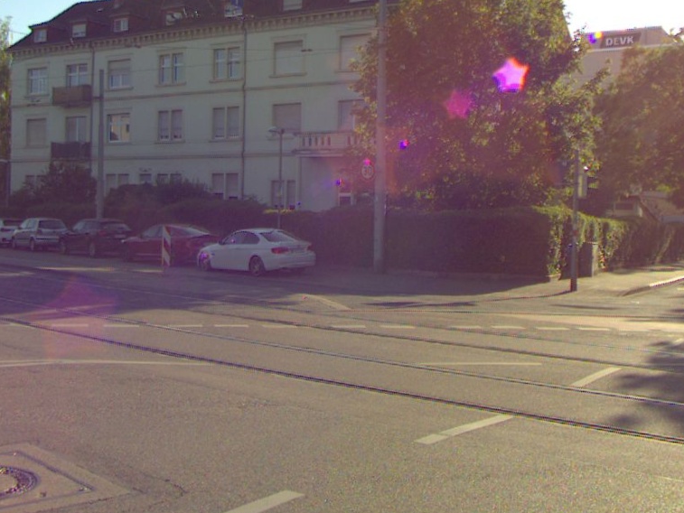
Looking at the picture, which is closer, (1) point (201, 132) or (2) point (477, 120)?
(2) point (477, 120)

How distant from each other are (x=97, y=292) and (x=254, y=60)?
37.4m

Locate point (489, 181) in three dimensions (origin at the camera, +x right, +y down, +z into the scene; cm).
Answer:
(477, -241, 2976)

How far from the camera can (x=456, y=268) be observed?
25644 millimetres

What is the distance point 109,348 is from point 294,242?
1669 cm

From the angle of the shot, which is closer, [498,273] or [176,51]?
[498,273]

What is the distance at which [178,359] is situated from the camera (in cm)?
949

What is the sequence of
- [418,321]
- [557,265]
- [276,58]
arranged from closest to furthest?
[418,321] → [557,265] → [276,58]

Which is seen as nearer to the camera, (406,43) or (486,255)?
(486,255)

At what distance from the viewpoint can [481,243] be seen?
2554cm

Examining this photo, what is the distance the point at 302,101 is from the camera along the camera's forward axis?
51238mm

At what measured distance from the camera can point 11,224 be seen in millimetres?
41535

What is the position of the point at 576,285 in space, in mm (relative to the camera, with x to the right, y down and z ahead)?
(5954, 712, 23523)

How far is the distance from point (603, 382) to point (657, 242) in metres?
35.1

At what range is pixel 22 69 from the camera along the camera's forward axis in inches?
2436

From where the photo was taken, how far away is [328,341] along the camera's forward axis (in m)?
11.2

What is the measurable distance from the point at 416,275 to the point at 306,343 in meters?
14.2

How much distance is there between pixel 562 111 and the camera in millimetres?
30231

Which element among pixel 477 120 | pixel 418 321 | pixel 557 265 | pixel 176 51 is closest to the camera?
pixel 418 321

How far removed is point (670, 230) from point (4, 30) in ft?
168

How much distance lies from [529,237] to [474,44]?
7.86 metres

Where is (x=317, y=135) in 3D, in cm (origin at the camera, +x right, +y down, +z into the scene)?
(-141, -643, 4907)

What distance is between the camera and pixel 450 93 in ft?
98.8
